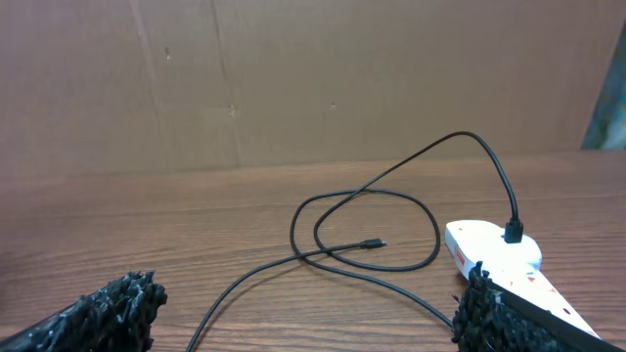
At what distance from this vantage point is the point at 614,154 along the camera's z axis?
57.9 centimetres

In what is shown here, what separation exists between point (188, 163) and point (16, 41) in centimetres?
36.4

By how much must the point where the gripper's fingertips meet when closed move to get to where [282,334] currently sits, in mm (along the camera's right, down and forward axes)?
(-25, 112, 196)

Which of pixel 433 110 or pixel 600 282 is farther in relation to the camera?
pixel 433 110

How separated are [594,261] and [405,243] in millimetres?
198

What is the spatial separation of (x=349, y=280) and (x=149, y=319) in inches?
10.94

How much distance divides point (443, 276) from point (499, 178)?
0.28 meters

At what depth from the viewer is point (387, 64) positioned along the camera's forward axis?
0.56m

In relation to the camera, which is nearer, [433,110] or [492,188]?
[492,188]

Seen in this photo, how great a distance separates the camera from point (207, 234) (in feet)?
1.46

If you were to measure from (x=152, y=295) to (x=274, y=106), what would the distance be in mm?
533

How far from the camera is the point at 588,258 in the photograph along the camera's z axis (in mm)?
347

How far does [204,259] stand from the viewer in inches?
15.48

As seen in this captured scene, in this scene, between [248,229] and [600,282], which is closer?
[600,282]

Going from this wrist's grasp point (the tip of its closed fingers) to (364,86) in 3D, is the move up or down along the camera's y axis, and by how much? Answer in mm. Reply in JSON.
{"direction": "up", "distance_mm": 196}

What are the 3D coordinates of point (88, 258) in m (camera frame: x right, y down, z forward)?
(-0.292, 0.111, 0.414)

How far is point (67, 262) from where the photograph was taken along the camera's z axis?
0.41 m

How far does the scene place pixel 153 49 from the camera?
1.851 feet

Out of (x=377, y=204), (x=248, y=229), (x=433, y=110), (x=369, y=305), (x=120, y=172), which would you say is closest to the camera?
(x=369, y=305)

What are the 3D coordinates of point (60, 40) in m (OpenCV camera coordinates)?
(-0.449, -0.241, 0.564)

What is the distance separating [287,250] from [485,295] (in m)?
0.33

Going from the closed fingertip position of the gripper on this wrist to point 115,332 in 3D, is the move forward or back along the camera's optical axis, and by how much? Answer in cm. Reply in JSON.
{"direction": "back", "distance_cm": 1.8}

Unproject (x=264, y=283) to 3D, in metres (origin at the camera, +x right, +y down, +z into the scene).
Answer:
(-0.050, 0.120, 0.351)

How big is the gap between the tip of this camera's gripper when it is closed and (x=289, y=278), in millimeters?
273

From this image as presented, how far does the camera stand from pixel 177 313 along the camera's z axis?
320 millimetres

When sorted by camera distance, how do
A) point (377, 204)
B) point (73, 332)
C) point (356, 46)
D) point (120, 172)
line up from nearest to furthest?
point (73, 332) → point (377, 204) → point (356, 46) → point (120, 172)

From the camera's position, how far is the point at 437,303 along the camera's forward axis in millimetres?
308
